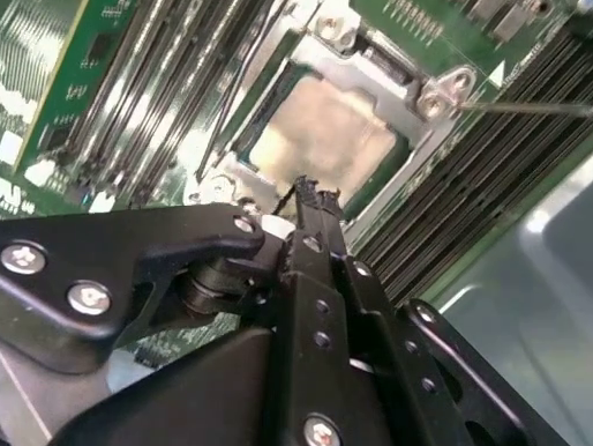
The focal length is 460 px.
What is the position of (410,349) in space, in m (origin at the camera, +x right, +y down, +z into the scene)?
(0.023, 0.026, 0.093)

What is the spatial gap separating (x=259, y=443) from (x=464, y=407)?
2.27 inches

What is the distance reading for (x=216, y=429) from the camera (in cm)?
6.2

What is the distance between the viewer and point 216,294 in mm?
106

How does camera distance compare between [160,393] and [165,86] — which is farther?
[165,86]

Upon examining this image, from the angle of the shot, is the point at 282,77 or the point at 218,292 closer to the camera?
the point at 218,292

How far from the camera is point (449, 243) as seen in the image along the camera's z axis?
0.200 meters

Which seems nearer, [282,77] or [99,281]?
[99,281]

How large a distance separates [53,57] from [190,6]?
0.170 ft

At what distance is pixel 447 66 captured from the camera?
0.164 m

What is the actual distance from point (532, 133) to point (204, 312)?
142 millimetres

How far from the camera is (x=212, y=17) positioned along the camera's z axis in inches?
5.93

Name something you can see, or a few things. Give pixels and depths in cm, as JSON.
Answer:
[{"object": "cpu cover", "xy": [399, 88], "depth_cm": 16.2}, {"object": "thin metal rod", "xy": [556, 106], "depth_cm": 17.2}]

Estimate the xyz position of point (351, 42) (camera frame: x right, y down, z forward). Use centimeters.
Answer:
(1.8, -5.9, 15.3)

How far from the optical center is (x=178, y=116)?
6.53 inches

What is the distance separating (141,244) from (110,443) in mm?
40

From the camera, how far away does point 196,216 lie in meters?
0.106

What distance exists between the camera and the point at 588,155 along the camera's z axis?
18.5 cm
